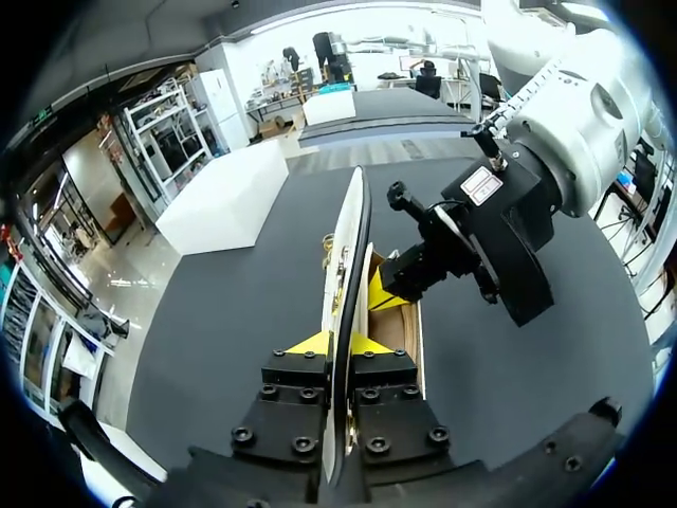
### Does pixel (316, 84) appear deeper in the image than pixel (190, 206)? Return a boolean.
True

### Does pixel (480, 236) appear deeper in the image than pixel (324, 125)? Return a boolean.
False

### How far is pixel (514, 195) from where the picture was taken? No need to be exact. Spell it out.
Ten centimetres.

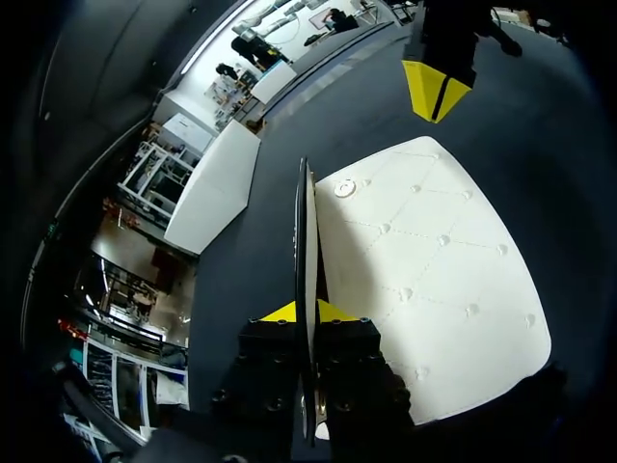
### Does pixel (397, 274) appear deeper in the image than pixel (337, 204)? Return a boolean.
False

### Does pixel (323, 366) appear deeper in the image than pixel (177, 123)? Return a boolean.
False

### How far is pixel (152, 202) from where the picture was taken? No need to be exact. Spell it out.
Two hundred fifty-three centimetres.

